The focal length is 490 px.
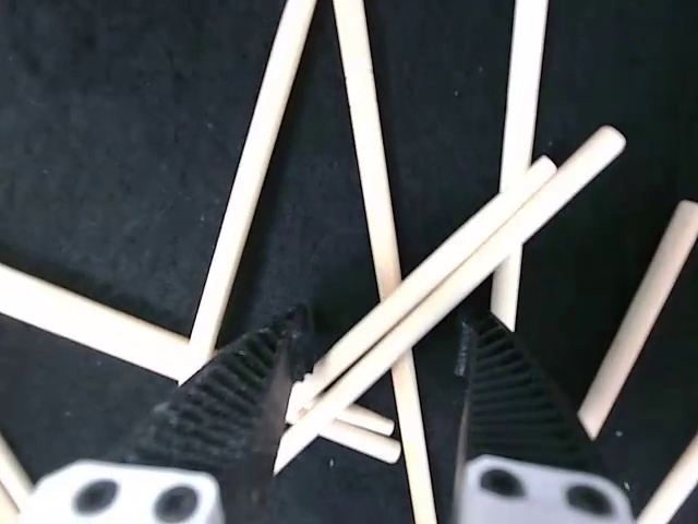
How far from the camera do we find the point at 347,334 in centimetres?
12.3

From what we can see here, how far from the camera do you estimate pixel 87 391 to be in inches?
5.34

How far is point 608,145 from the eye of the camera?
4.08 inches

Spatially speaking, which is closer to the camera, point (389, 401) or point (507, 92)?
point (507, 92)

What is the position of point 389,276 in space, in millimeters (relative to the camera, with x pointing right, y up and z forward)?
(11, -5, 118)

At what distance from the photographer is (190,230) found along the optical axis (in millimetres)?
120

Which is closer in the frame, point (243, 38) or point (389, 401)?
point (243, 38)

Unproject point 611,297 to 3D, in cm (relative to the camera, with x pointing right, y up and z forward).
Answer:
(6.4, -1.0, 11.8)

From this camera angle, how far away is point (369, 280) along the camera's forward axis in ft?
0.396

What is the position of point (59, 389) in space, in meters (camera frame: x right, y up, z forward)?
(-0.077, -0.037, 0.136)

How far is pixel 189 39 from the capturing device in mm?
107

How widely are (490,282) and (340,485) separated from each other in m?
0.071

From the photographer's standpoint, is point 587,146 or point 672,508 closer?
point 587,146

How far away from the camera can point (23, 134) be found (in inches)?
4.55

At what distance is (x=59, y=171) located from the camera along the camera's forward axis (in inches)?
4.63

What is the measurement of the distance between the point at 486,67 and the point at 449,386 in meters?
0.077

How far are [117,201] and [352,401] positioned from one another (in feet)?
0.249

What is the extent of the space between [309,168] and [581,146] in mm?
60

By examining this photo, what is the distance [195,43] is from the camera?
0.107 metres

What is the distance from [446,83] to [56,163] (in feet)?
0.301

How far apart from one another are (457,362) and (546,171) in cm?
5.0
